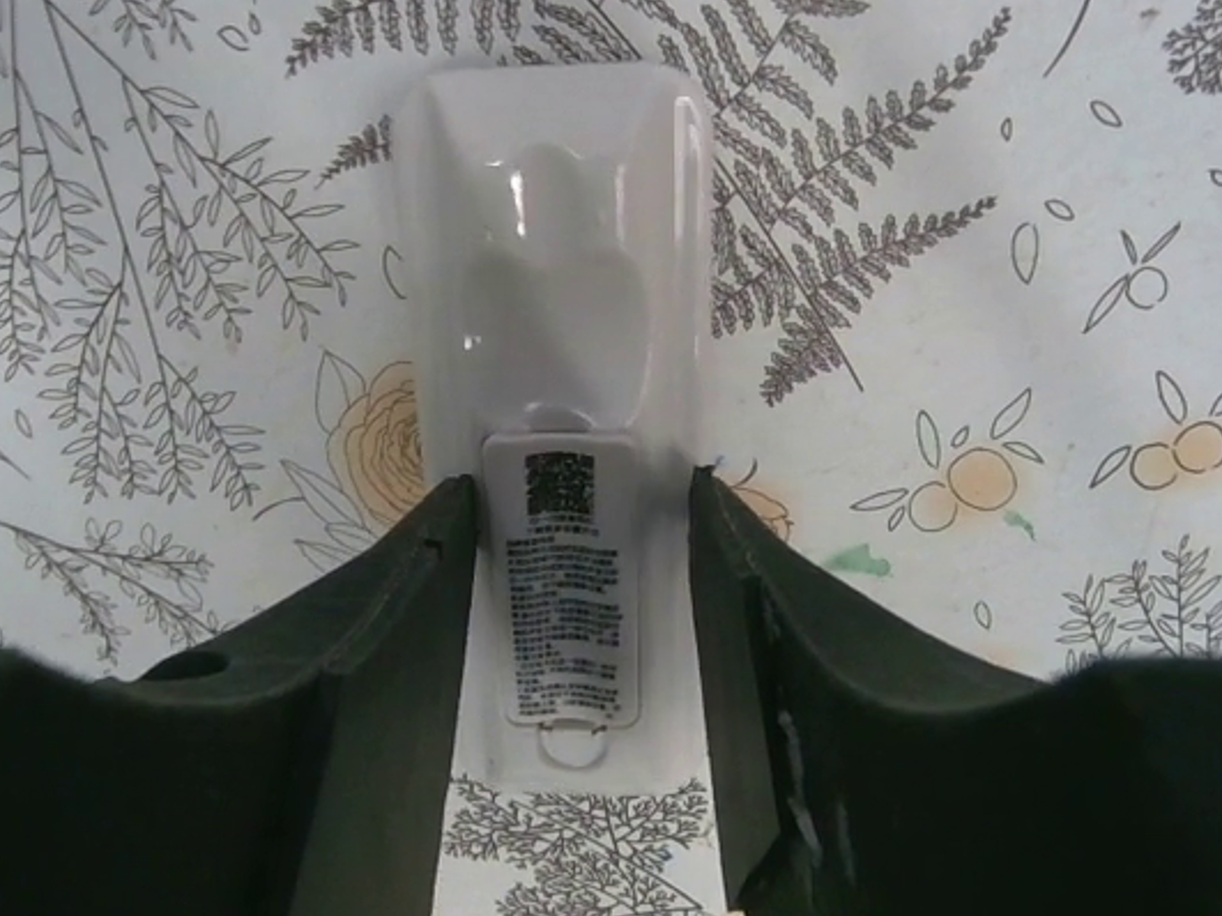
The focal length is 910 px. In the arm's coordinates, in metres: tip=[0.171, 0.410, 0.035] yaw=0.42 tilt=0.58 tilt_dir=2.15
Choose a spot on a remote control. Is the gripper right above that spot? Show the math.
Remote control: pixel (553, 350)
Spot straight below the gripper: (583, 499)
Gap right in the picture ≈ -0.005 m
Gap up in the picture ≈ 0.026 m
Picture right, in the arm's axes = (cos(yaw), sin(yaw)) = (cos(0.42), sin(0.42)) = (0.913, 0.408)
Picture up, in the arm's axes = (-sin(yaw), cos(yaw)) = (-0.408, 0.913)
Move = gap right · picture right + gap up · picture up = -0.005 · (0.913, 0.408) + 0.026 · (-0.408, 0.913) = (-0.015, 0.022) m
Goal = tip + move = (0.171, 0.410) + (-0.015, 0.022) = (0.156, 0.432) m
Length of the move = √((-0.015)² + 0.022²) = 0.027 m
Lined up (within 0.02 m)? 0.027 ≥ 0.02, so no
